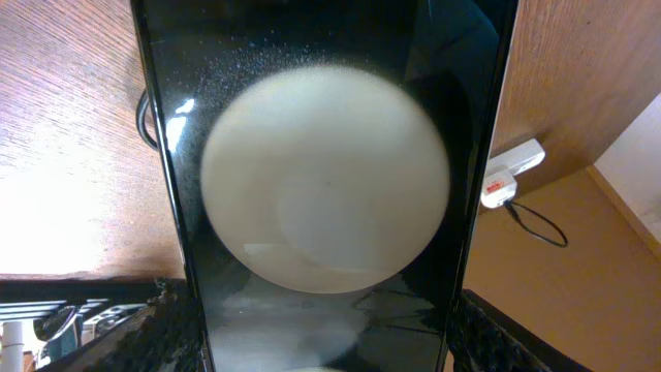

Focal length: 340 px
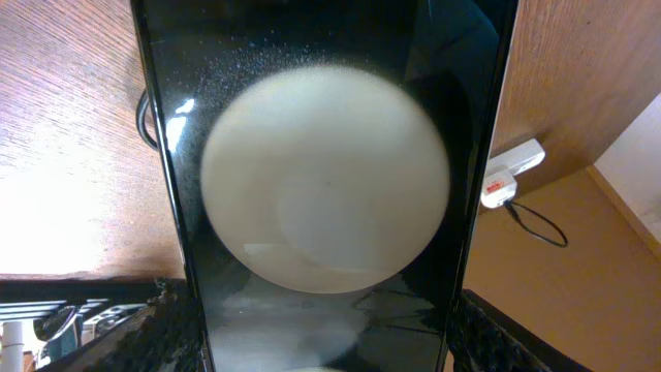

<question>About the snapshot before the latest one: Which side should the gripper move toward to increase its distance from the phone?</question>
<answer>right</answer>
